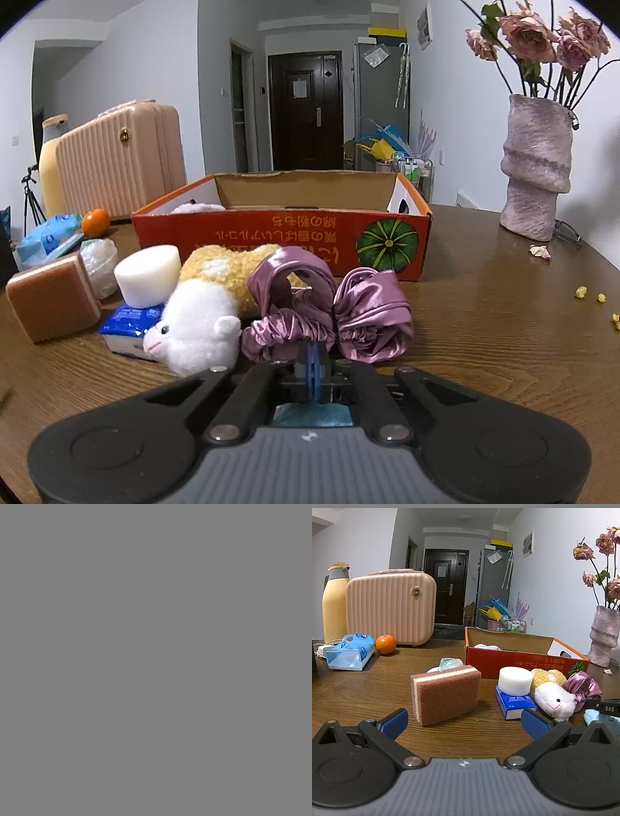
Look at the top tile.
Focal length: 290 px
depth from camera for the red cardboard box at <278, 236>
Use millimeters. approximately 279 mm
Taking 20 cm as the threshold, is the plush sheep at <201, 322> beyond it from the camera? nope
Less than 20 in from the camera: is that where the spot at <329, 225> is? yep
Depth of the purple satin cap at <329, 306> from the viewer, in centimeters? approximately 18 cm
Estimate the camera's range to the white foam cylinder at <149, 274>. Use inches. approximately 8 in
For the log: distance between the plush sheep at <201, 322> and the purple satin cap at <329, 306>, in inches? approximately 3 in
